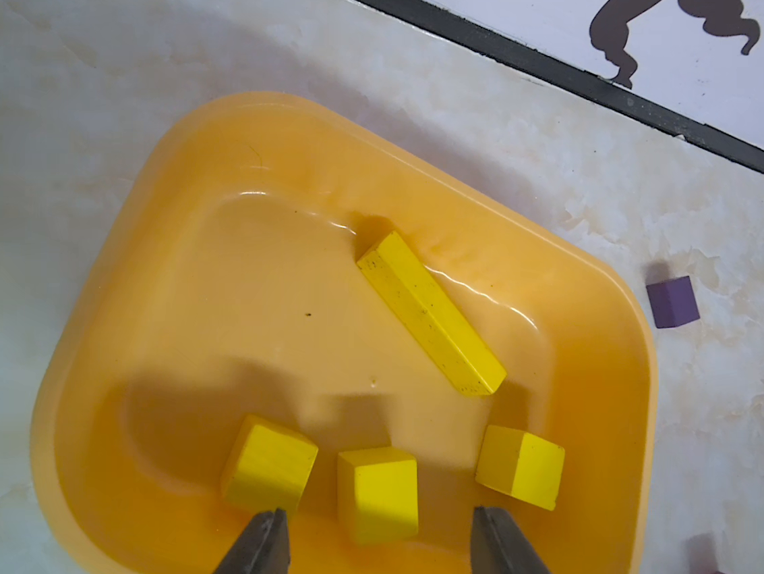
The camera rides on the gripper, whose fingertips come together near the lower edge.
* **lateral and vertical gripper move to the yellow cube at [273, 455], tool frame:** 4.1 cm left, 5.0 cm down.
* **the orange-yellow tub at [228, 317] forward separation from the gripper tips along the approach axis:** 11.7 cm.
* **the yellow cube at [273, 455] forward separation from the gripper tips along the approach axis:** 6.9 cm.
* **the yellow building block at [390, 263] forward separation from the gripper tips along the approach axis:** 13.4 cm.
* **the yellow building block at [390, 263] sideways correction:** 0.7 cm right.
